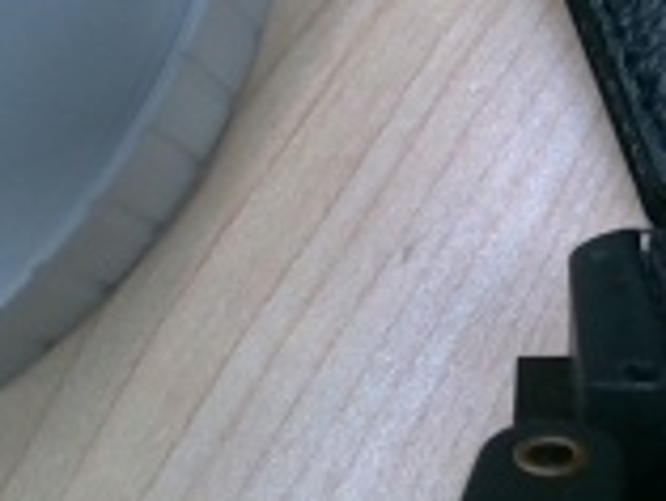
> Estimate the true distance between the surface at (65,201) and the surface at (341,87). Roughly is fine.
Around 4 centimetres.
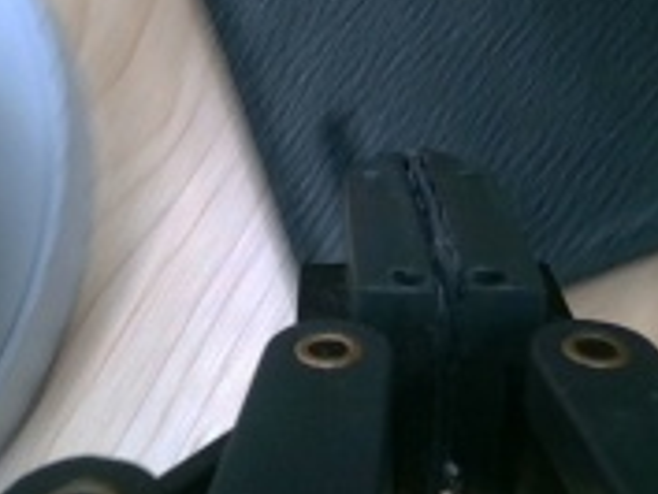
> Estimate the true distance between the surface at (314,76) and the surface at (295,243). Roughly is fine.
Around 3 centimetres.
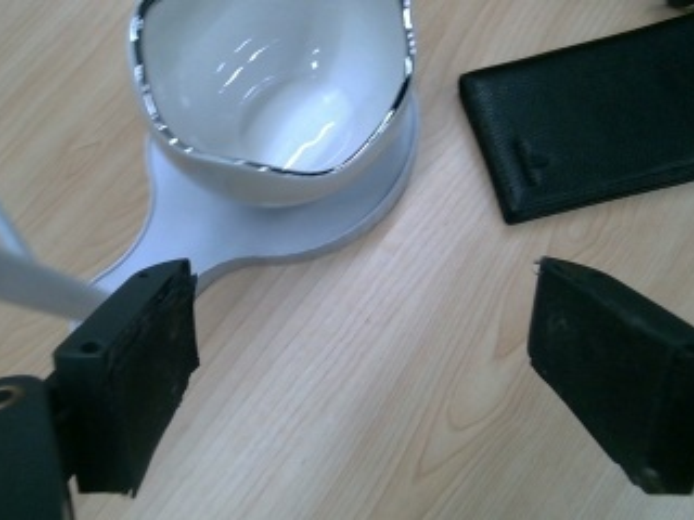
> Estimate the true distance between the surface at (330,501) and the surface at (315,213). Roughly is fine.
Around 15 centimetres.
